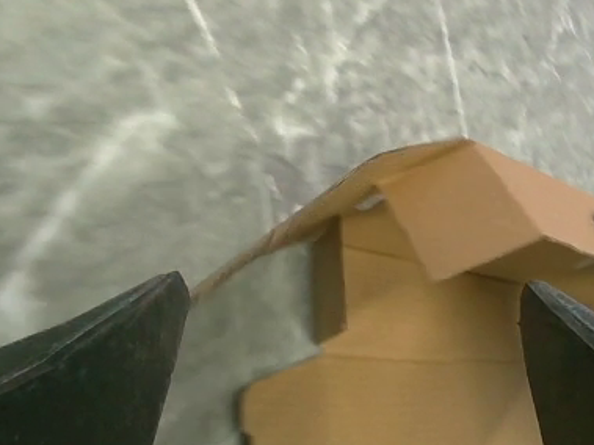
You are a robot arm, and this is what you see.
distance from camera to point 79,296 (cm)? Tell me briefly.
20.7 cm.

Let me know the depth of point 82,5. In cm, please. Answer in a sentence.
I'd say 23.9 cm.

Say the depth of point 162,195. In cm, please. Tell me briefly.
Approximately 23.6 cm.

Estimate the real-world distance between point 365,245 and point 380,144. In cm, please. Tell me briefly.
Just about 6.7 cm.

